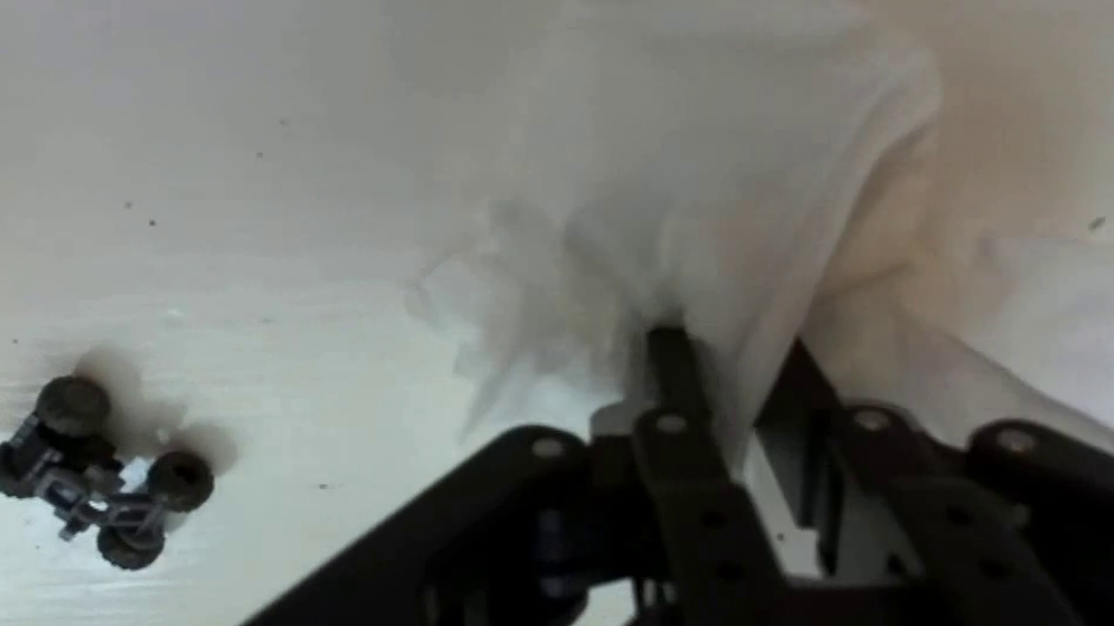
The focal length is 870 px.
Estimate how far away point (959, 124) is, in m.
0.166
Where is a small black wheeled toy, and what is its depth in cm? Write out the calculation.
Pixel: (58, 465)
Edges: (25, 419), (164, 522)
Span in the image = sqrt((164 - 25)^2 + (522 - 419)^2) = 173 px
Real span ≈ 3.5 cm
Distance from the camera = focal length * real span / span in the image = 870 * 3.5 / 173 = 17.6 cm
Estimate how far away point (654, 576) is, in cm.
10.5
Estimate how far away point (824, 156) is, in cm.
14.8
